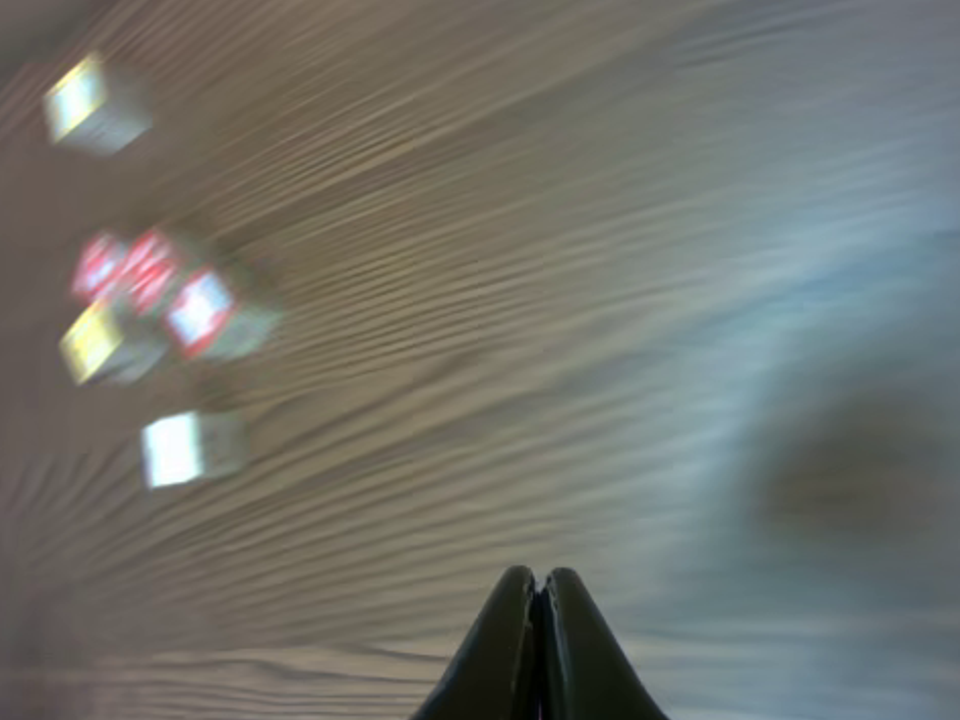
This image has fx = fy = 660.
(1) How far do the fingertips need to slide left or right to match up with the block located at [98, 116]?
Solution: Left by 25.0 centimetres.
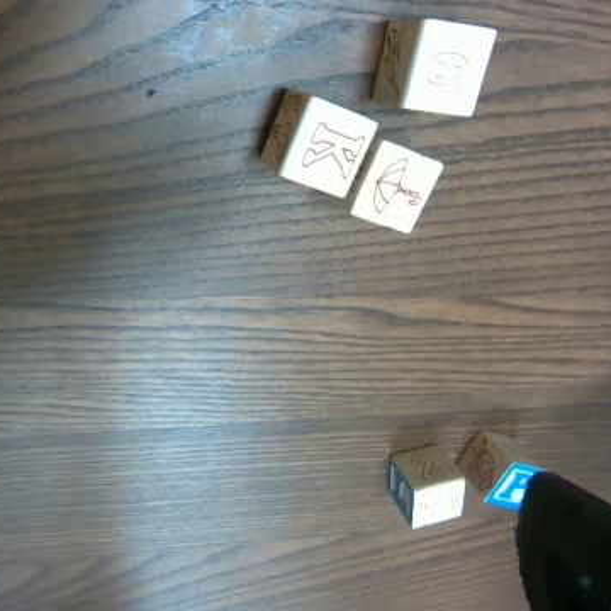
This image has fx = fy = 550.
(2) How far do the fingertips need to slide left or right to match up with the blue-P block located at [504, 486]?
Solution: Right by 15.7 centimetres.
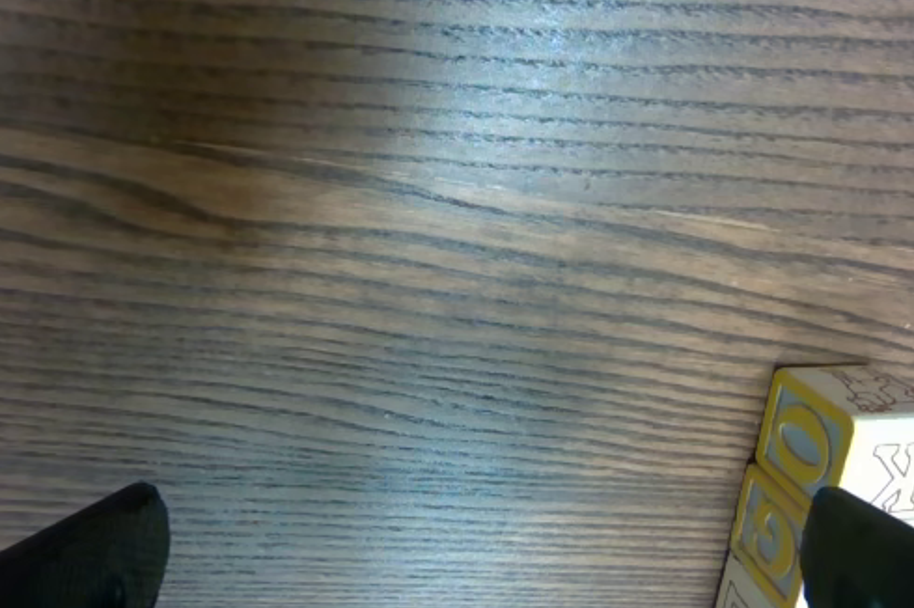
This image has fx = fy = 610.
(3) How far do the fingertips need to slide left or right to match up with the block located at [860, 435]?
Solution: Right by 8.7 centimetres.
